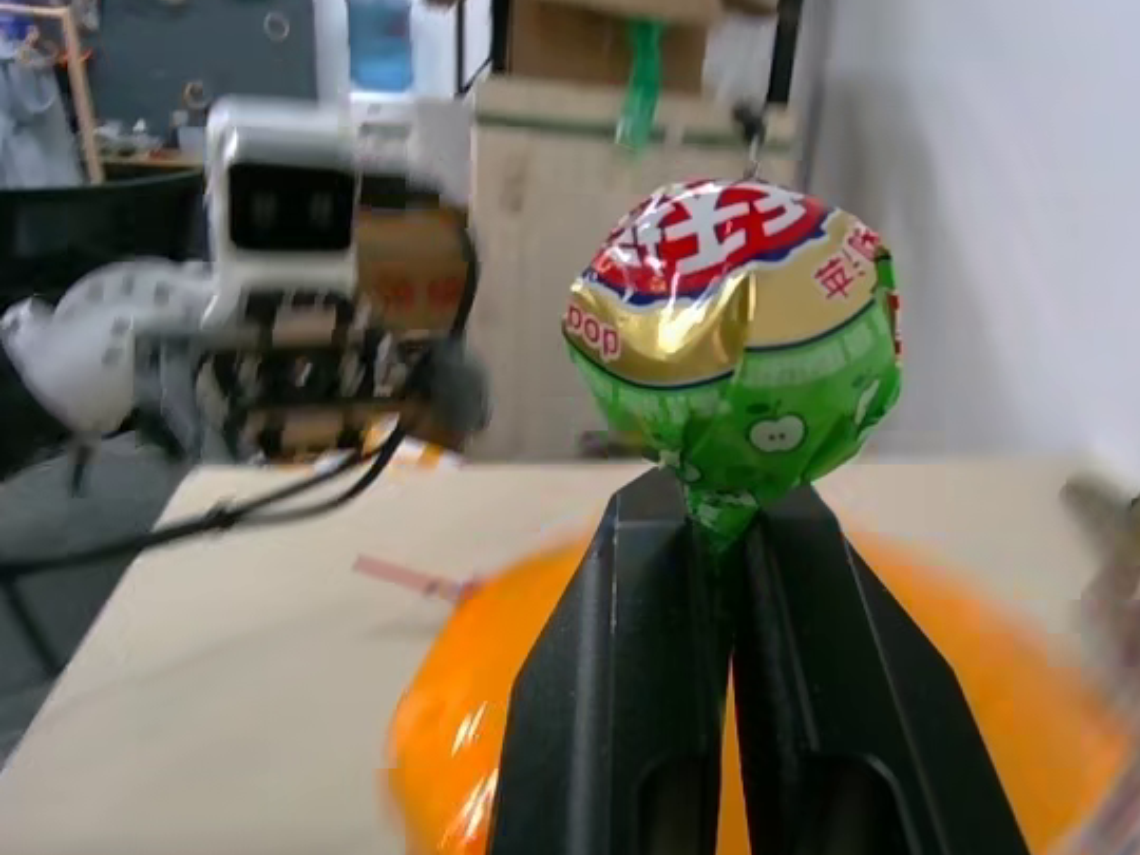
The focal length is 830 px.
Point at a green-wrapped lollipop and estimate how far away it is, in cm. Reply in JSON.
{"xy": [737, 336], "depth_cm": 6.7}
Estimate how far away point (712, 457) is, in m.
0.072
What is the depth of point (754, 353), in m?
0.067
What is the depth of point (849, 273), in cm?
7.0
